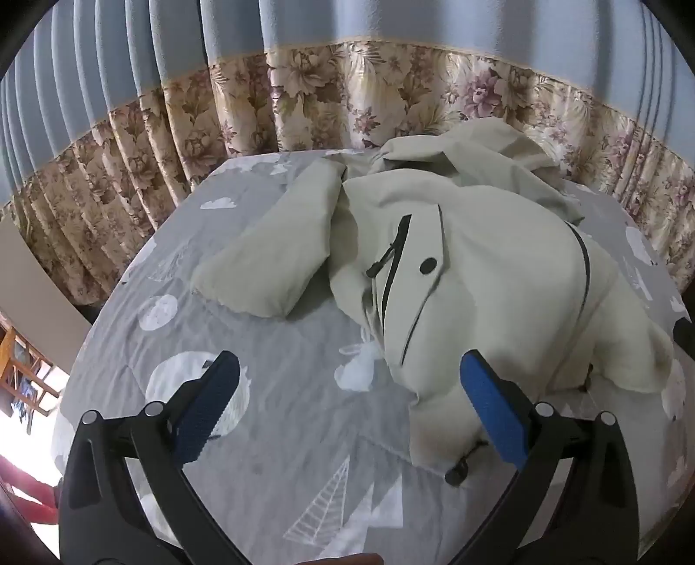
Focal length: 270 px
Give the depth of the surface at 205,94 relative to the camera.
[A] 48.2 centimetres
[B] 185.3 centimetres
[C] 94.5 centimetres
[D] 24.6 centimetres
[A]
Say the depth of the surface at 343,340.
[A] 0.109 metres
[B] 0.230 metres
[B]
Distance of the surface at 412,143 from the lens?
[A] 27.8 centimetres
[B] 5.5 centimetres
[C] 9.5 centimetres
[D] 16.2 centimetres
[A]
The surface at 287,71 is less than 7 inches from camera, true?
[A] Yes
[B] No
[B]
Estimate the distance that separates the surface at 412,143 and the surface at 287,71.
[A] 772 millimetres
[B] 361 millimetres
[B]
